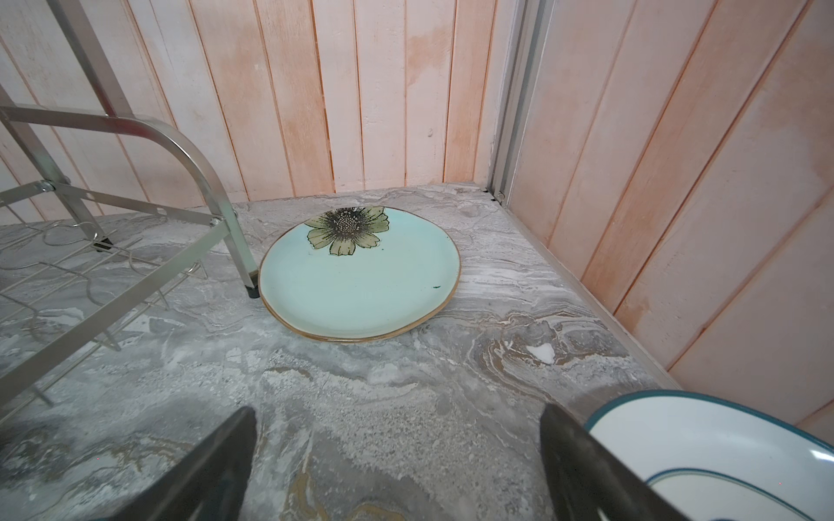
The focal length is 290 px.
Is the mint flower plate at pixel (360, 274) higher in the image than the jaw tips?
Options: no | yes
yes
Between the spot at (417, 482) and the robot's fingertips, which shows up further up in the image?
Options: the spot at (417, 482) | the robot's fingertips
the robot's fingertips
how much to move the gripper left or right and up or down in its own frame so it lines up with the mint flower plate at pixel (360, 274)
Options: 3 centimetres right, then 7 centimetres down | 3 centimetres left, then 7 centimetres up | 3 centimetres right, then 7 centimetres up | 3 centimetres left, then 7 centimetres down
3 centimetres left, then 7 centimetres down
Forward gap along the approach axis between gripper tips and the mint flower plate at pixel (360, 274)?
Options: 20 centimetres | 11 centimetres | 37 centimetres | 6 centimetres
20 centimetres
